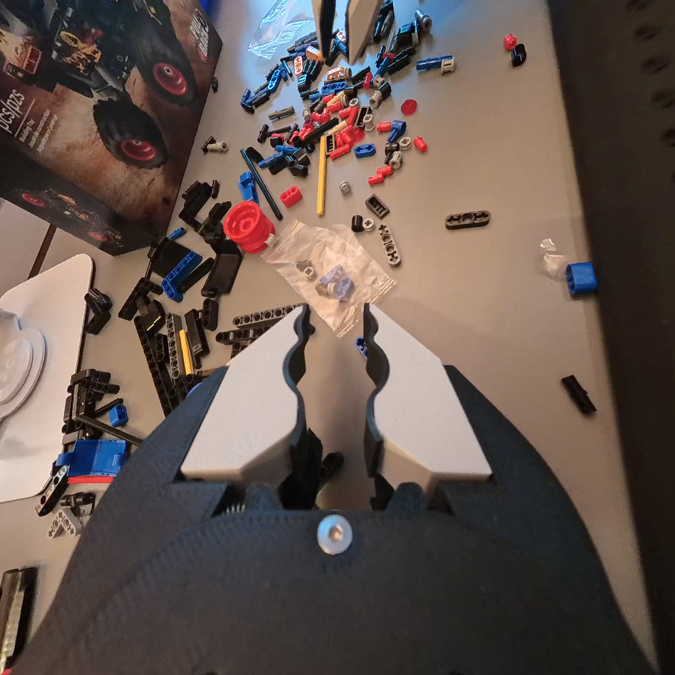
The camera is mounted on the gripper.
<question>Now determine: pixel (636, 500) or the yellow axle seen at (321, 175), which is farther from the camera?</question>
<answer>yellow axle seen at (321, 175)</answer>
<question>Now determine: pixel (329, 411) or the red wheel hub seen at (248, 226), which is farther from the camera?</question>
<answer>red wheel hub seen at (248, 226)</answer>
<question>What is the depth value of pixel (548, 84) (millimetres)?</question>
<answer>168</answer>
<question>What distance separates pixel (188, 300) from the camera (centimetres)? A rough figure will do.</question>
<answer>22</answer>
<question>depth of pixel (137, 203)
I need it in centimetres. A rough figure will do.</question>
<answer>23</answer>
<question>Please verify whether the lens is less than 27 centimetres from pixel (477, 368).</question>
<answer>Yep</answer>
